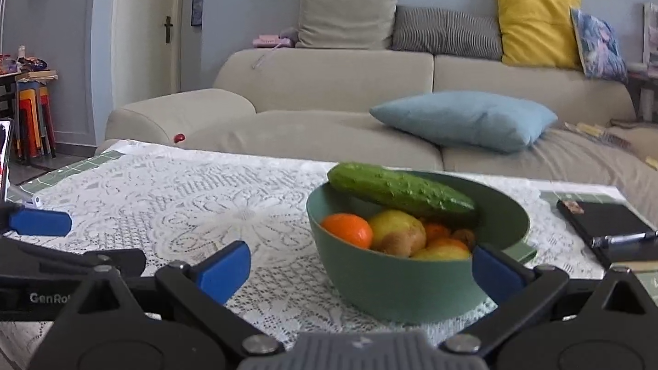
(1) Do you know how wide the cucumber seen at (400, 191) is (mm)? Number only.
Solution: 40
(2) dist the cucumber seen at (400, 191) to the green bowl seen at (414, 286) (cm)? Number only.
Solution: 11.6
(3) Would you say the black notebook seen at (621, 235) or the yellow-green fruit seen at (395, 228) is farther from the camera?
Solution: black notebook
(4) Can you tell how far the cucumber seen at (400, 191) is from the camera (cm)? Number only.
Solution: 32.5
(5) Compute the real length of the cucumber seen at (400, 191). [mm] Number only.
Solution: 158
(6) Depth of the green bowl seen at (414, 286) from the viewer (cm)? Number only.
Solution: 22.5
